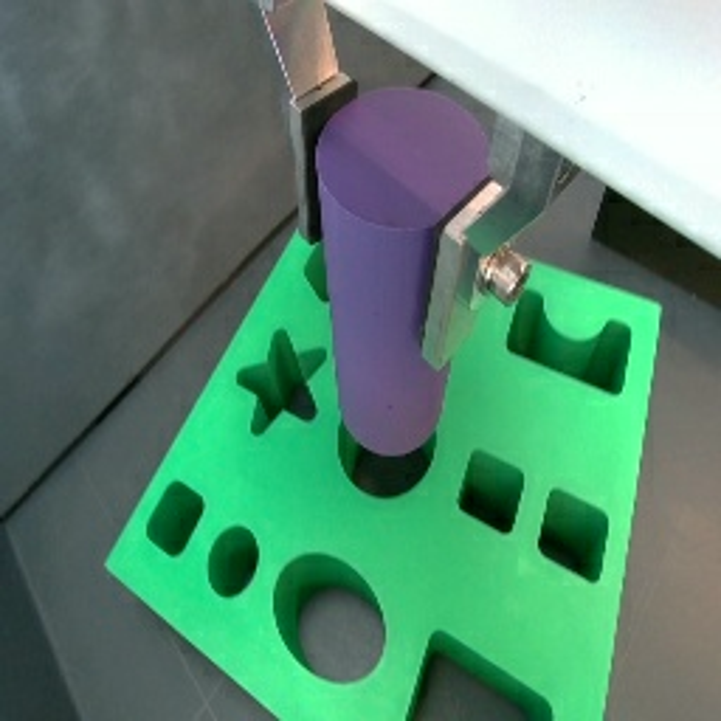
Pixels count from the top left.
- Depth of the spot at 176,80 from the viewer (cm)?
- approximately 34.5 cm
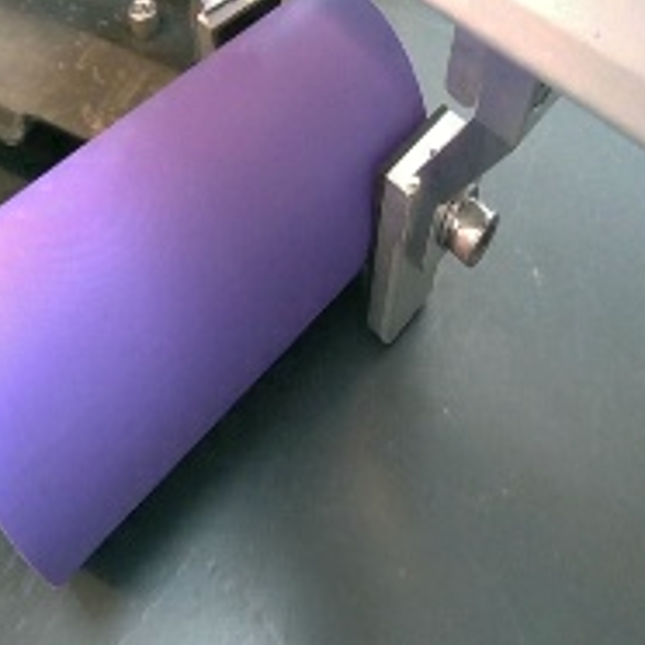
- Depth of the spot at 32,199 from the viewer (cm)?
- approximately 9.4 cm
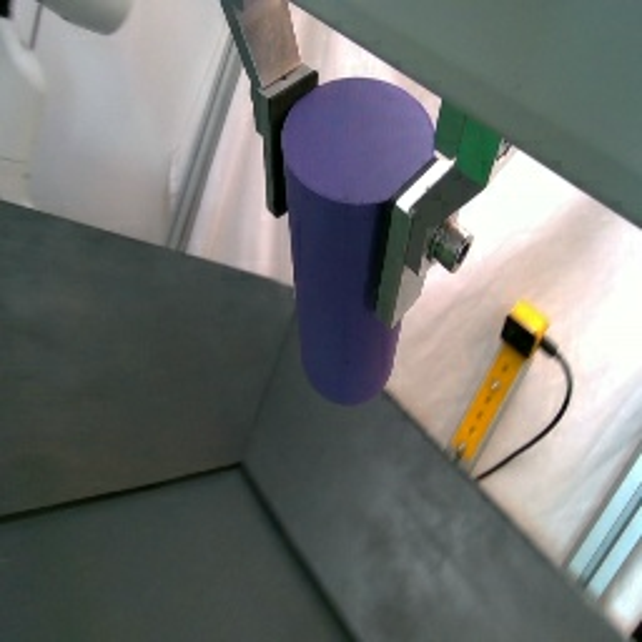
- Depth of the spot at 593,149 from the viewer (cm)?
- approximately 6.0 cm
